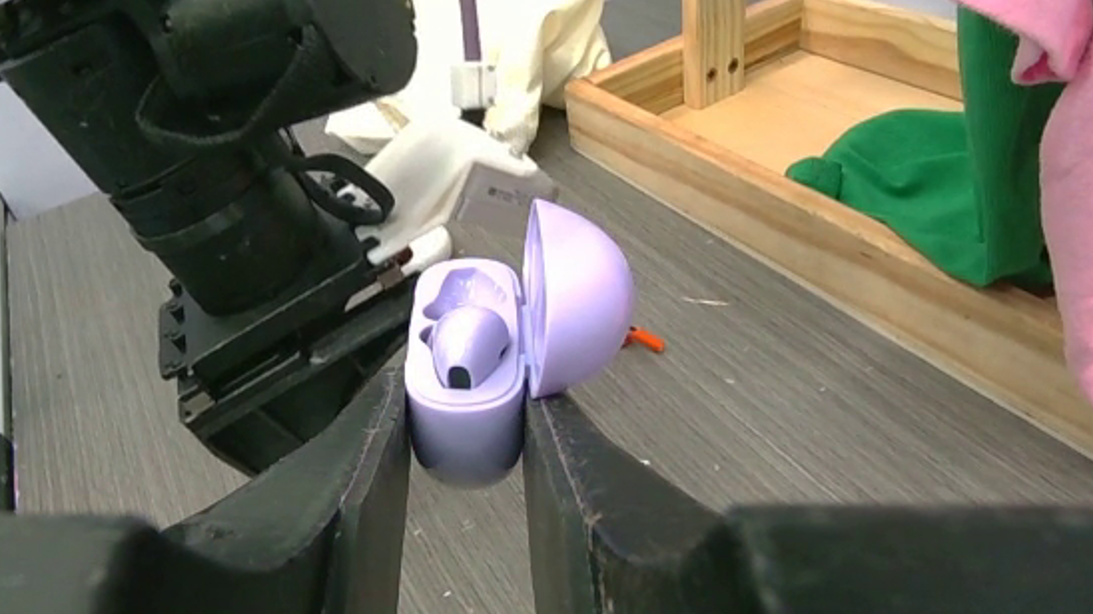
**Question:** Estimate depth: the earbud. Report lengths in inches.
**Answer:** 5 inches

**Question:** Guess how far the purple charging case is from the lens. Report lengths in inches.
**Answer:** 5 inches

